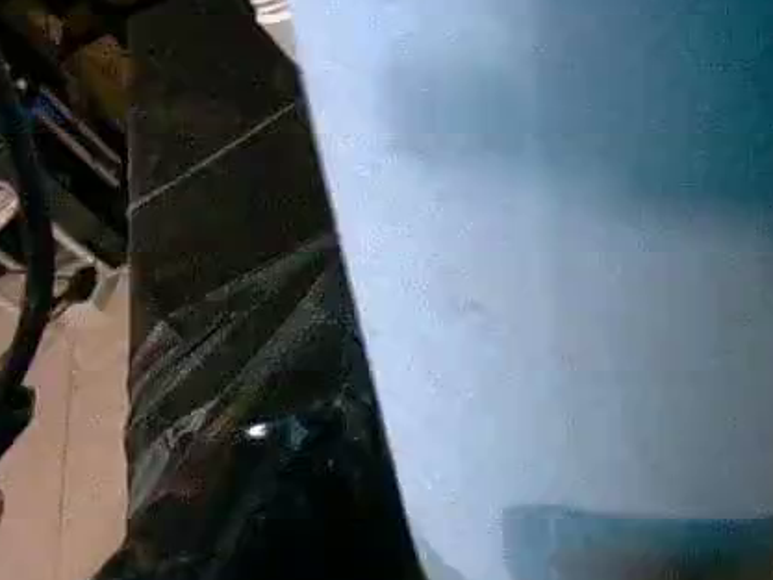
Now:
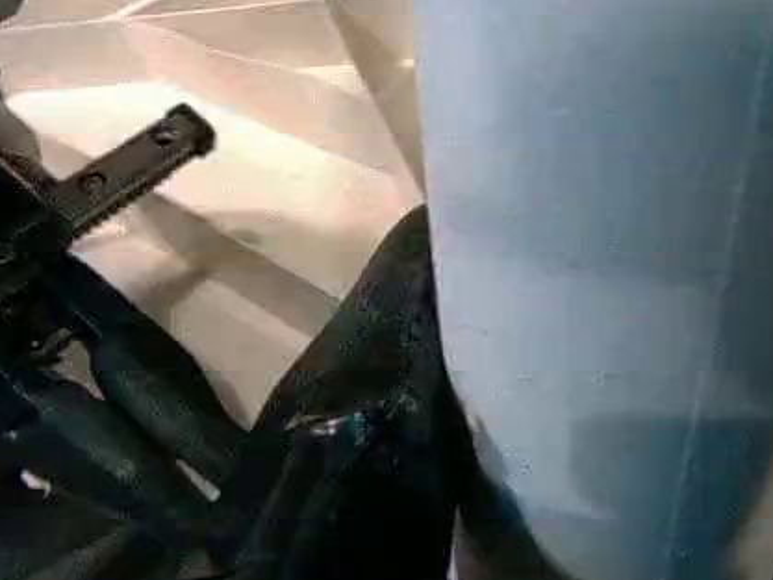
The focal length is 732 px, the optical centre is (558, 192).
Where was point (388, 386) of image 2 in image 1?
on the gripper
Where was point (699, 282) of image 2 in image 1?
moved
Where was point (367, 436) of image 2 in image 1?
on the gripper
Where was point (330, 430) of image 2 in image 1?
on the gripper
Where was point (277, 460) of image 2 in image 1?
on the gripper
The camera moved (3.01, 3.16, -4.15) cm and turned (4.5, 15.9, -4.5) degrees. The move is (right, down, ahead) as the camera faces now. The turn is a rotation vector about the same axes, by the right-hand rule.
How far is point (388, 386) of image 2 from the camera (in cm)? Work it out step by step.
Same point in image 1: it moves with the camera, so can't triangulate
Depth ≈ 6.5 cm
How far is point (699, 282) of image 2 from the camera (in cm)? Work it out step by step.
Same point in image 1: it moved, so can't triangulate
Depth ≈ 5.3 cm
